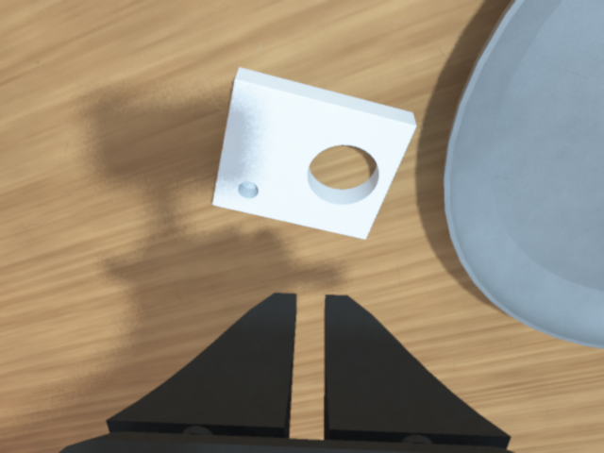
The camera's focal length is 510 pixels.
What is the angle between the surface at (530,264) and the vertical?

About 68°.

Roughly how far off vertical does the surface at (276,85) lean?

About 1°.

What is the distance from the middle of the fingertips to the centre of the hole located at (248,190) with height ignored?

About 52 mm.

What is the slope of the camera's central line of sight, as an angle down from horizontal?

About 50°.

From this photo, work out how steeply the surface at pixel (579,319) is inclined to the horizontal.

About 42°.

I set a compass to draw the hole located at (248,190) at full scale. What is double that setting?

About 10 mm.

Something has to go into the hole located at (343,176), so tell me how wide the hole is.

About 34 mm.

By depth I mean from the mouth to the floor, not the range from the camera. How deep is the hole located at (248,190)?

About 9 mm.

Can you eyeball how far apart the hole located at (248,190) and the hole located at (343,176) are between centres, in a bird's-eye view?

About 47 mm.

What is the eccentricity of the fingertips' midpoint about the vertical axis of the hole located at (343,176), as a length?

About 33 mm.

